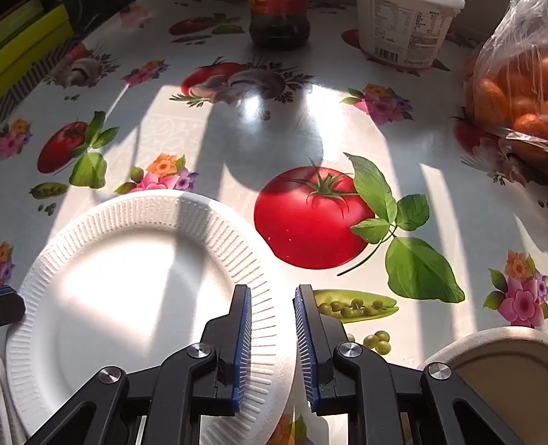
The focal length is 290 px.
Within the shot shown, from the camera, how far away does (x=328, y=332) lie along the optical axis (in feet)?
0.291

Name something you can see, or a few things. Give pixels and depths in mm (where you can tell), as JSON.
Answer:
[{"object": "beige bowl", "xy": [518, 376]}, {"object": "white lidded tub", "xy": [406, 18], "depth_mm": 192}]

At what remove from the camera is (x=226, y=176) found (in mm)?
184

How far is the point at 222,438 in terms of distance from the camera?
92 mm

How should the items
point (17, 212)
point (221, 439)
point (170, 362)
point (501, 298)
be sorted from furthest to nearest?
point (17, 212) > point (501, 298) > point (221, 439) > point (170, 362)

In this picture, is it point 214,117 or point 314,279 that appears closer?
point 314,279

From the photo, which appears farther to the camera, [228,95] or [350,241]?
[228,95]

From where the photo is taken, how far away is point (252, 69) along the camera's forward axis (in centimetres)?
25.1

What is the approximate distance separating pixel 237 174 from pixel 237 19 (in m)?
0.293

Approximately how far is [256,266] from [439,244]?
10.4cm

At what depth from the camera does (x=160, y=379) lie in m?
0.064

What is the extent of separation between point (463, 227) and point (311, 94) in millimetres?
155

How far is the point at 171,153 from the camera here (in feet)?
0.654

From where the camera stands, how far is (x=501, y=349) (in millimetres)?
76

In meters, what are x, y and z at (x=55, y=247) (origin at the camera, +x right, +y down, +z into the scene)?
(-0.142, 0.017, 0.151)

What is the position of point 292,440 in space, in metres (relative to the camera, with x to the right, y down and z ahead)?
(0.009, 0.100, 0.106)

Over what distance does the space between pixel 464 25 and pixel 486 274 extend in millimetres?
396

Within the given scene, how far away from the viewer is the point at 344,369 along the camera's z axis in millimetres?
73
